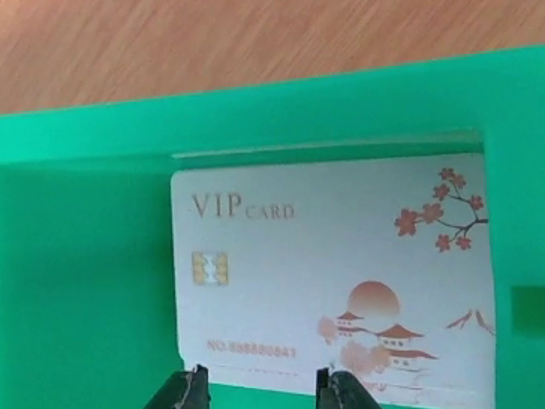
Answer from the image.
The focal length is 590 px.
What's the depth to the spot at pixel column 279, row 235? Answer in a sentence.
The distance between the lens and the spot at pixel column 279, row 235 is 6.0 in.
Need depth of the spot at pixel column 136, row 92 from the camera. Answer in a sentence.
The distance between the lens and the spot at pixel column 136, row 92 is 7.8 in.
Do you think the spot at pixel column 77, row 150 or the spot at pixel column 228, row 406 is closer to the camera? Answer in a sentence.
Of the spot at pixel column 77, row 150 and the spot at pixel column 228, row 406, the lower depth value goes to the spot at pixel column 77, row 150.
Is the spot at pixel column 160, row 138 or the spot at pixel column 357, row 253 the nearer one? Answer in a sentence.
Depth-wise, of the spot at pixel column 160, row 138 and the spot at pixel column 357, row 253, the nearer is the spot at pixel column 160, row 138.
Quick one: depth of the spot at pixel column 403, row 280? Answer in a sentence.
The photo places the spot at pixel column 403, row 280 at a depth of 5.4 in.
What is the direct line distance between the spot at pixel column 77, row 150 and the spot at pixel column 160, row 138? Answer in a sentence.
A string stretched from the spot at pixel column 77, row 150 to the spot at pixel column 160, row 138 would measure 0.8 in.
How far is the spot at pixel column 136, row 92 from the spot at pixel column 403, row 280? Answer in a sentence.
The distance separating the spot at pixel column 136, row 92 and the spot at pixel column 403, row 280 is roughly 4.4 in.
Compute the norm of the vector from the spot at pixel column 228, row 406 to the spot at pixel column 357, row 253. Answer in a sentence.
The vector from the spot at pixel column 228, row 406 to the spot at pixel column 357, row 253 has a length of 2.9 in.
